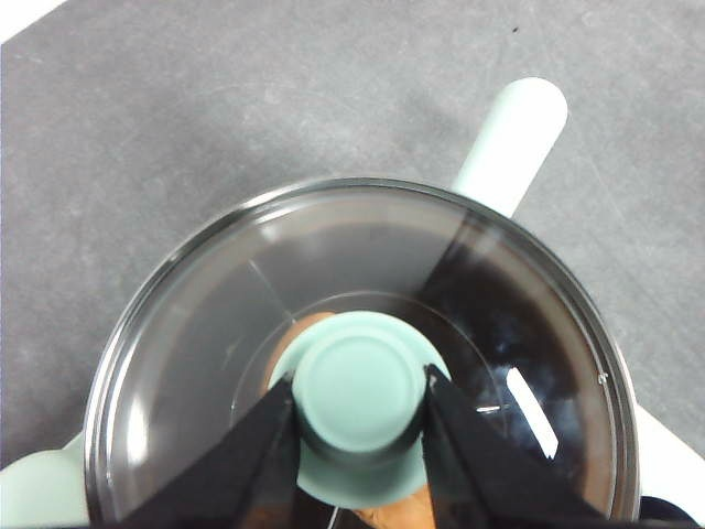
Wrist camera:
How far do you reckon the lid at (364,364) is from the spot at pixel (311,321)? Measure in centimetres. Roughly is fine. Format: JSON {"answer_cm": 7}
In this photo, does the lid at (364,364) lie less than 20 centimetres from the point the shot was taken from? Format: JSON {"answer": true}
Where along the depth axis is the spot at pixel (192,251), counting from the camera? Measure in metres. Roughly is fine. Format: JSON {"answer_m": 0.17}
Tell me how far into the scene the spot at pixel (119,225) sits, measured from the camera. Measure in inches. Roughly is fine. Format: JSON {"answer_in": 13}
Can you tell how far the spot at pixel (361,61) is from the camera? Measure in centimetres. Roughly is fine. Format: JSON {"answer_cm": 38}
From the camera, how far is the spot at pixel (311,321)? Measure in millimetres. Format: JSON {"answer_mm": 184}
